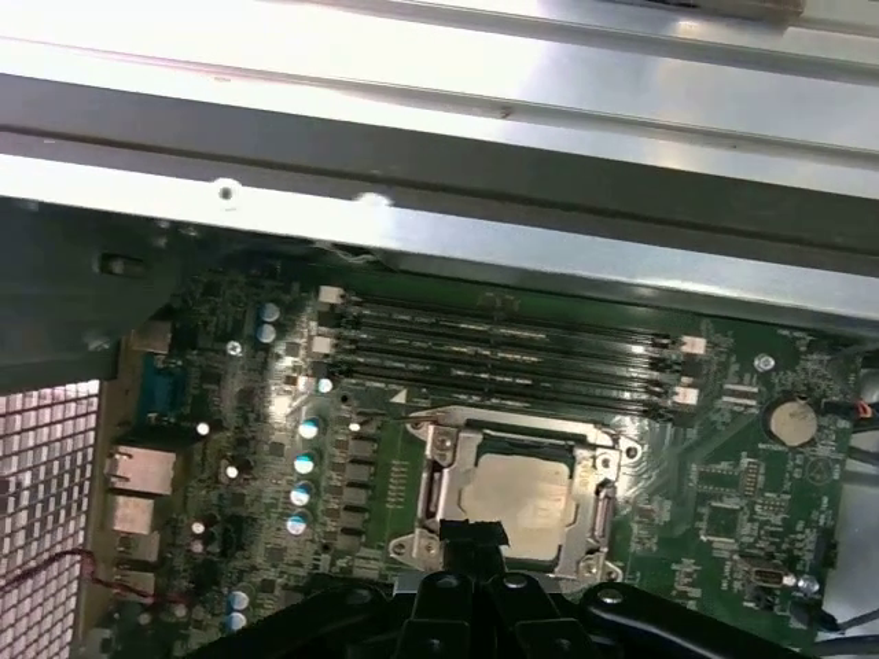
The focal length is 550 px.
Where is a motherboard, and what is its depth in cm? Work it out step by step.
Position in the image: (337, 405)
Edges: (122, 456), (846, 446)
Span in the image = √((846 − 122)² + (456 − 446)²) = 724 px
Actual span ≈ 30.5 cm
Distance = focal length × actual span ÷ span in the image = 550 × 30.5 ÷ 724 = 23.2 cm
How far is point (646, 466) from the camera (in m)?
0.239
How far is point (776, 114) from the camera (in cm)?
25.9
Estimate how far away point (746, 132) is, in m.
0.259
